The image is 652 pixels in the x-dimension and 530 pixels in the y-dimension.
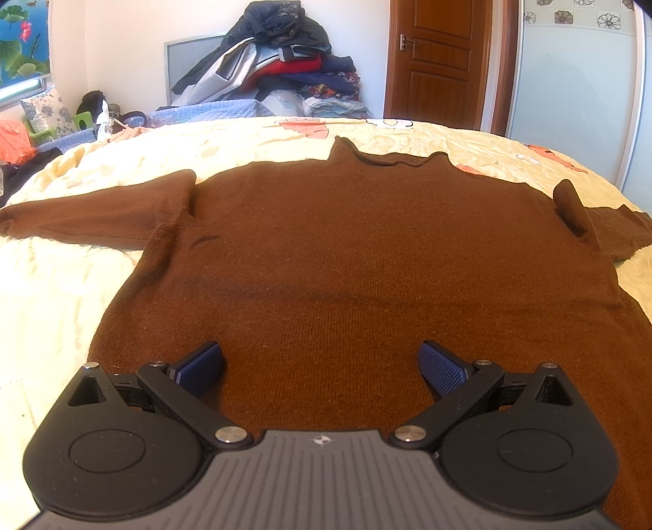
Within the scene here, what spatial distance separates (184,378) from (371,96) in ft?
8.12

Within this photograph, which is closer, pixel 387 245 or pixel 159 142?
pixel 387 245

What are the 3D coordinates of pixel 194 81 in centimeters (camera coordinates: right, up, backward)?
(-86.2, 129.1, -164.8)

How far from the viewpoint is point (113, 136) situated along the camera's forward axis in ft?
1.78

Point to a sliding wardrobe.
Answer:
(579, 73)

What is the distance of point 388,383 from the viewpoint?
0.430 feet

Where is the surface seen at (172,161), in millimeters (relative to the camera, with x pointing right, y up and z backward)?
(-210, 156, -374)

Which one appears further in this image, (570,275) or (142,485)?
(570,275)

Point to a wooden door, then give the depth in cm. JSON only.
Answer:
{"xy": [440, 61], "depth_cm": 187.5}

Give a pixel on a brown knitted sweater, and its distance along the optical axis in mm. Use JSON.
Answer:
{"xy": [359, 253], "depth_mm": 209}

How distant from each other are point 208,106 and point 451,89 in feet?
6.94

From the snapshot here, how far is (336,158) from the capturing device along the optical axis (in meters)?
0.35

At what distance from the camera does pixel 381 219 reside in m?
0.25

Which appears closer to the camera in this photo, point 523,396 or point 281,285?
point 523,396

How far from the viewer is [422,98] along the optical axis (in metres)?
2.08

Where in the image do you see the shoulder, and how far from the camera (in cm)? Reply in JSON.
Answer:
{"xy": [571, 208], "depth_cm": 25.2}

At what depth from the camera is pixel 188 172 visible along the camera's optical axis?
279mm

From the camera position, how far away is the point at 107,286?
0.577ft

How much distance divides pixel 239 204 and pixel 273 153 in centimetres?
16.4

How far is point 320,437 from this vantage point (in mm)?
59

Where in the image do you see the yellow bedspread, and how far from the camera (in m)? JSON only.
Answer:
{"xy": [61, 294], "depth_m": 0.167}

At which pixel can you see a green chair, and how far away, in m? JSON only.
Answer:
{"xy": [83, 120], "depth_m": 1.634}

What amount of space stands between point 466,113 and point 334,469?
2.80 metres
